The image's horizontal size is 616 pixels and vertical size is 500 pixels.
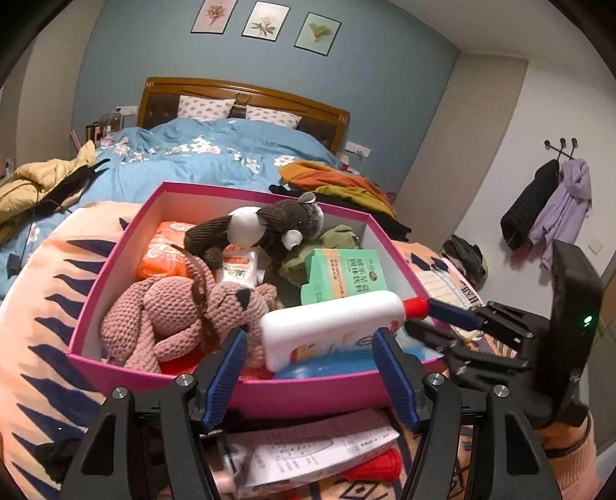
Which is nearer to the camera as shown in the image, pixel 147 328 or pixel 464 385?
pixel 464 385

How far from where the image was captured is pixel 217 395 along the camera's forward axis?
0.219ft

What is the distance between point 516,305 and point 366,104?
197.1 centimetres

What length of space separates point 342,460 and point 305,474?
31 millimetres

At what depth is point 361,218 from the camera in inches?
13.46

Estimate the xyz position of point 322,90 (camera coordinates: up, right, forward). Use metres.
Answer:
(1.361, 0.117, 1.718)

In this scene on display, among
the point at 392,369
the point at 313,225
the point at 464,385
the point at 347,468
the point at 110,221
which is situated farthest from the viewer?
the point at 110,221

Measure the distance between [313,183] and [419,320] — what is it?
2.673 feet

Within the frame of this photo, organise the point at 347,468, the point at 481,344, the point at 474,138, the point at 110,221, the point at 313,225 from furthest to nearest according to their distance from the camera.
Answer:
1. the point at 474,138
2. the point at 481,344
3. the point at 110,221
4. the point at 313,225
5. the point at 347,468

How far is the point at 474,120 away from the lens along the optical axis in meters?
1.469

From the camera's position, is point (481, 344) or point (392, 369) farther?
point (481, 344)

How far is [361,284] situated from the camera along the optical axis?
25.2cm

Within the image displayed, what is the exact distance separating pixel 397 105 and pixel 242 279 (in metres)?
2.323

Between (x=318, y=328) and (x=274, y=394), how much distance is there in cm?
5.2

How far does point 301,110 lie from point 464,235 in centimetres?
162.0

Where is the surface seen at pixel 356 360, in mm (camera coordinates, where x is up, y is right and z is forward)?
(-83, 36, 164)

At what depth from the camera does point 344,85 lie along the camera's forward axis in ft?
5.617

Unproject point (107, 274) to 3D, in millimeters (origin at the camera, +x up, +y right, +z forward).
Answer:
(-14, -146, 130)

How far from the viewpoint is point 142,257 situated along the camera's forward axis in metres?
0.203

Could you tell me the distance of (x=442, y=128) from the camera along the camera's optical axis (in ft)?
5.997

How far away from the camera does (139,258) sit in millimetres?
194

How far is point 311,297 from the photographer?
0.220 meters

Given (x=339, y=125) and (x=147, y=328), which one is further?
(x=339, y=125)
